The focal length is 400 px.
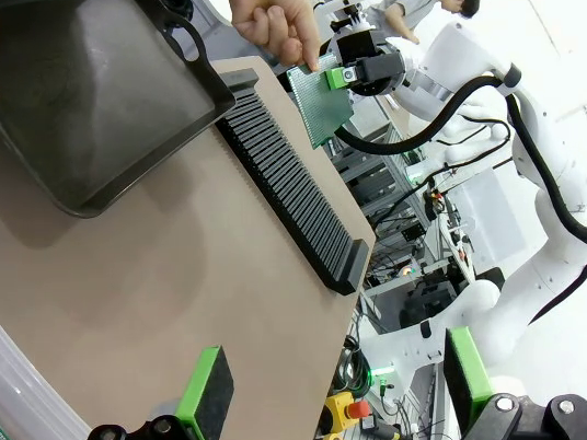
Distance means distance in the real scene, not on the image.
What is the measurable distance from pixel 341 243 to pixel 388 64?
17.95 inches

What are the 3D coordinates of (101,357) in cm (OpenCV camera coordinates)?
(-18.9, 13.3, 34.3)

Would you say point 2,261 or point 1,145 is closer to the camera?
point 2,261

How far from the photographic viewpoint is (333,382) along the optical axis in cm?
87.3

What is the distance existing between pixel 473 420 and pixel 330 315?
0.661 meters

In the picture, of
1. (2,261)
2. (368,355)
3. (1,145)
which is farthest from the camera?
(368,355)

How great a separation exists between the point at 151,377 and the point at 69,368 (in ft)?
0.314

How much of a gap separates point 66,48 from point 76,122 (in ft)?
0.366

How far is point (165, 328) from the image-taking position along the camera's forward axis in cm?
42.5

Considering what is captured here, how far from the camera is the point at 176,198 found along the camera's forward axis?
1.755ft

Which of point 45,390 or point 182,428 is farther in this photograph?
point 45,390

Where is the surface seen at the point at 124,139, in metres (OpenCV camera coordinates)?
(-0.203, -0.098, 0.443)

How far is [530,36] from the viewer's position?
3.144 metres

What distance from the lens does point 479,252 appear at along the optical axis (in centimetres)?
244.2

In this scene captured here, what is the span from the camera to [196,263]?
1.681 feet

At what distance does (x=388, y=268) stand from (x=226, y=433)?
2.654 meters

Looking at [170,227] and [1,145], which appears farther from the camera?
[170,227]

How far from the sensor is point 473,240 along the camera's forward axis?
2473 millimetres

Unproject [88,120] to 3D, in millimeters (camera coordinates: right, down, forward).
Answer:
(-234, -115, 404)

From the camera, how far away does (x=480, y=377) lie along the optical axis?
100 mm

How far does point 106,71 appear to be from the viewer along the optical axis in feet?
1.487

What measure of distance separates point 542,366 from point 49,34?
12.076 ft

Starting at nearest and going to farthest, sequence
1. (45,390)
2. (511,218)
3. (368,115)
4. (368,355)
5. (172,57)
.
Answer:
1. (45,390)
2. (172,57)
3. (368,355)
4. (511,218)
5. (368,115)
